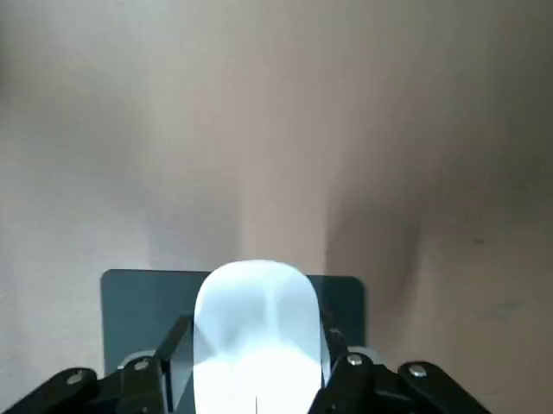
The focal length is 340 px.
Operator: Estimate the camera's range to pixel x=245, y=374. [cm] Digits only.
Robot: 14.9
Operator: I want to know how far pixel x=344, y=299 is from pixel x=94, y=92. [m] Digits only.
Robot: 0.253
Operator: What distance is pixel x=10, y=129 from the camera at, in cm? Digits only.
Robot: 27.7
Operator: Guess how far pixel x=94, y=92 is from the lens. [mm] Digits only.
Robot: 266
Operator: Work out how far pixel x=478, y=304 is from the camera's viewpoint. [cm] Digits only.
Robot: 23.4
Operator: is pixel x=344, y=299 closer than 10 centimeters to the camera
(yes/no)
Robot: No.
